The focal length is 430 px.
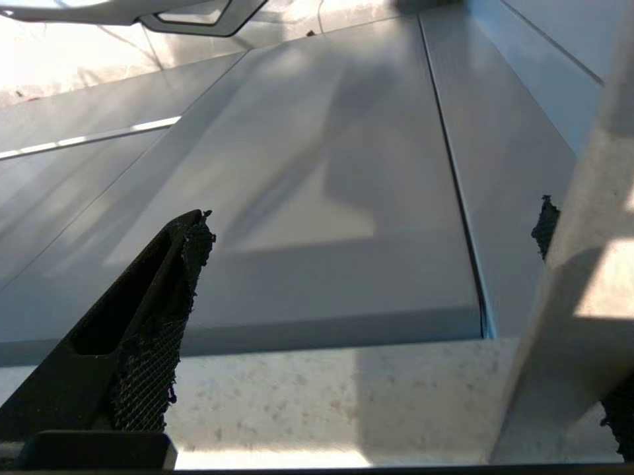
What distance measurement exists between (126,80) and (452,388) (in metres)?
0.941

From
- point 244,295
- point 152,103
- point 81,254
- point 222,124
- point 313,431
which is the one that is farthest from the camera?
point 152,103

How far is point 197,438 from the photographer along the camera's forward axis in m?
0.157

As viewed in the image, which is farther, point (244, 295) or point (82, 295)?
point (82, 295)

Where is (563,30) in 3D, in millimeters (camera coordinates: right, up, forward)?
(177, 150, 296)

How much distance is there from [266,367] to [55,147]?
585 millimetres

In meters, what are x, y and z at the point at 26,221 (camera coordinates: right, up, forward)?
(-0.280, 0.015, 0.413)

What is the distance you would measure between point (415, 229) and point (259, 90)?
39.6 cm

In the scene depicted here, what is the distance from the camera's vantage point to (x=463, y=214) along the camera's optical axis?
26.6 centimetres

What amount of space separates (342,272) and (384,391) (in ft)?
0.341

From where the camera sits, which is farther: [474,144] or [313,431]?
[474,144]

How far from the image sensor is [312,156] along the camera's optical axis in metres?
0.380

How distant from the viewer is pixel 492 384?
0.143 m

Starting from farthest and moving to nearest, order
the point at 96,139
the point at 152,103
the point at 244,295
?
the point at 152,103
the point at 96,139
the point at 244,295

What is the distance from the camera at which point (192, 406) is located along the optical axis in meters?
0.168

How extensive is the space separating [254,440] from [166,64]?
35.17 inches

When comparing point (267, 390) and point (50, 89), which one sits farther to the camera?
point (50, 89)

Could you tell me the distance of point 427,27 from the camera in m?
0.644

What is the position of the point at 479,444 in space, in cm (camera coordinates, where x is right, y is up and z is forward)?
(5.1, -6.5, 13.0)

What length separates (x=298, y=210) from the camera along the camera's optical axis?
1.031ft

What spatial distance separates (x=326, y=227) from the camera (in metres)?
0.288

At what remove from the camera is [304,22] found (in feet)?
2.540

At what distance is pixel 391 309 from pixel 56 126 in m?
0.695
